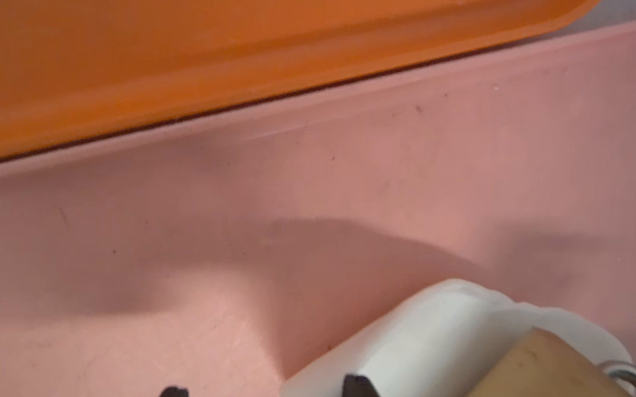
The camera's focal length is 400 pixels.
camera-nearest of the point at (369,121) and the point at (482,160): point at (369,121)
the point at (467,71) / the point at (159,147) distance (mm): 97
the point at (342,67) camera depth (mm): 106
the point at (467,71) vs the point at (159,147) nearer: point at (159,147)
depth reading for the point at (350,85) (mm): 120
lens-to-point at (224,236) distance (mm): 116
range the point at (369,121) to the point at (224,236) (mm): 55
